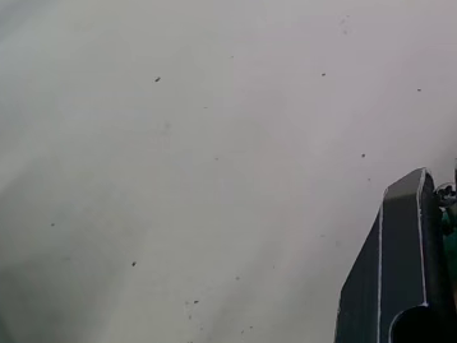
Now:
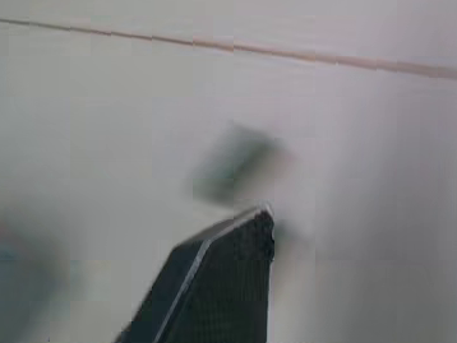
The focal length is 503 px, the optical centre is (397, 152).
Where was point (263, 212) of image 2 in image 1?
on the gripper
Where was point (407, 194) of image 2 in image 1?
out of view
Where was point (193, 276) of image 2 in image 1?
on the gripper
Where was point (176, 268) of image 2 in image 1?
on the gripper
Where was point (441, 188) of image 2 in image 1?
out of view
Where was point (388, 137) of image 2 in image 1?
out of view
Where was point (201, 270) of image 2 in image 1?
on the gripper
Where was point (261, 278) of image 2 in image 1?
on the gripper
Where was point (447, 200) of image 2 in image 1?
out of view
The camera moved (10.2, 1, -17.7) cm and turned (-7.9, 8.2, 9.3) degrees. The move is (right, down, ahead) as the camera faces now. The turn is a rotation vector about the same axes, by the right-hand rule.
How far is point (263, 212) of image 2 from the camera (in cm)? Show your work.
Same point in image 1: it moves with the camera, so can't triangulate
Estimated depth: about 10.5 cm
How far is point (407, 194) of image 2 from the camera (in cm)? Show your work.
Same point in image 1: out of view, so can't triangulate
Estimated depth: about 27.5 cm
